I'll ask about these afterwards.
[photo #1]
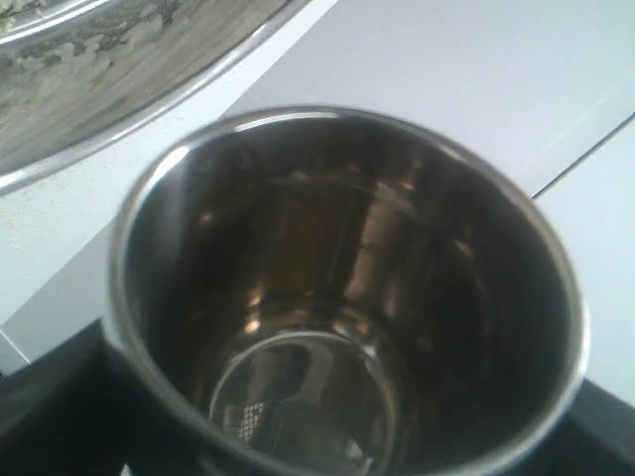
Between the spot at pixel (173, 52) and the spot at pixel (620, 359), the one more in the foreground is the spot at pixel (173, 52).
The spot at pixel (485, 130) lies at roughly 68.9 cm from the camera.
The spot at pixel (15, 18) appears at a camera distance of 14.7 cm.
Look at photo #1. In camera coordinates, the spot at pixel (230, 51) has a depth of 17.6 cm.
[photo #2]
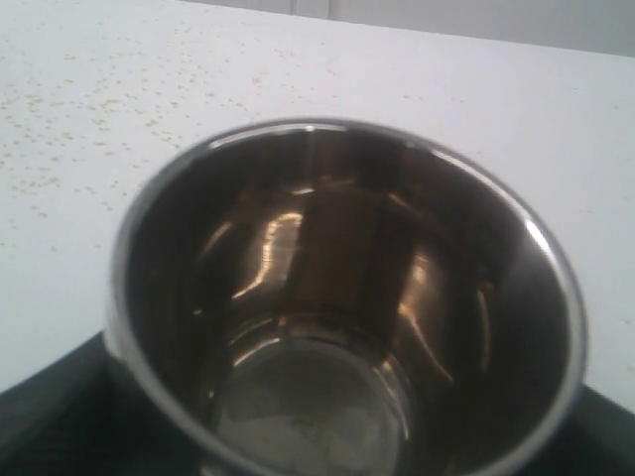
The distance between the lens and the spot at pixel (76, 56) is 33.7 cm.
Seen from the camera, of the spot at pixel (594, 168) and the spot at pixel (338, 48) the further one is the spot at pixel (338, 48).
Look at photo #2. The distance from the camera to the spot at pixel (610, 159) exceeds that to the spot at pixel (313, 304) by 11.7 cm.
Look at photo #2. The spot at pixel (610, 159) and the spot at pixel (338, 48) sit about 19.4 cm from each other.
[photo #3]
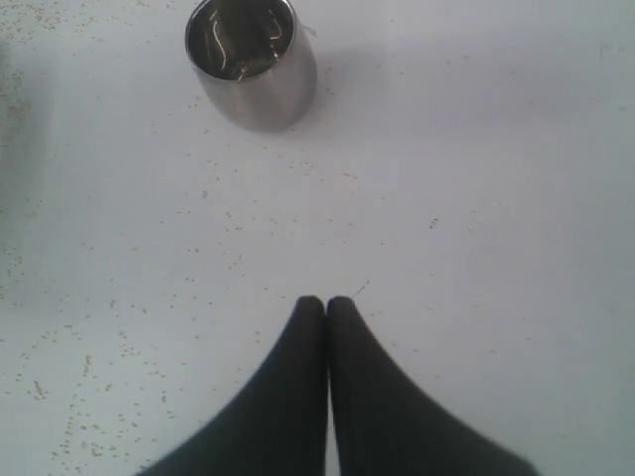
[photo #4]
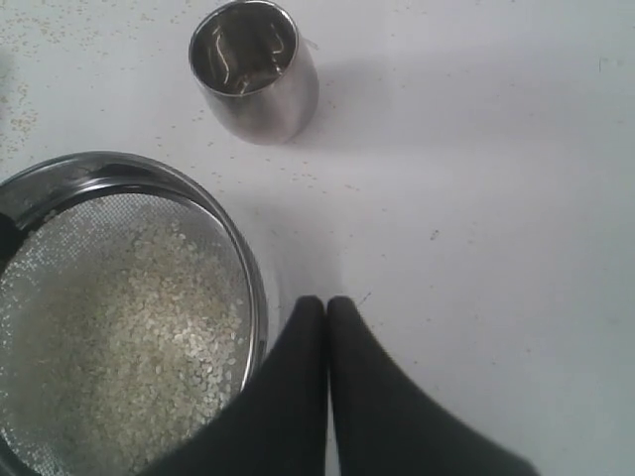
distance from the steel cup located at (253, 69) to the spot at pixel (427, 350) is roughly 21.5 cm
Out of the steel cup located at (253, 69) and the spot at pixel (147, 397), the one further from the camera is the steel cup located at (253, 69).
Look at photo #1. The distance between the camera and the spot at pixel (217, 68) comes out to 17.4 cm.
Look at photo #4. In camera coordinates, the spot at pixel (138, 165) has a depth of 29.7 cm.
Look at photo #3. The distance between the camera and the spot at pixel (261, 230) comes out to 32.0 cm.
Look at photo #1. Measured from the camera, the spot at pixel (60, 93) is 15.5 cm away.
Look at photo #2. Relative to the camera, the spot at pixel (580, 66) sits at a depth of 34.3 cm.
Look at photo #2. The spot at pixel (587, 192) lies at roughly 23.7 cm from the camera.
